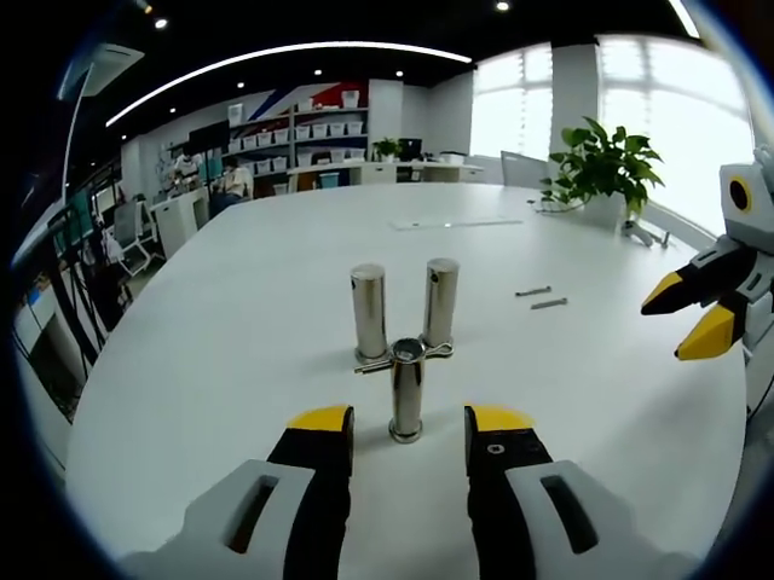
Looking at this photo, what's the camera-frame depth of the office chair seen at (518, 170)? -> 1198 millimeters
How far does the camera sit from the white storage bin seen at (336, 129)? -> 4093 millimeters
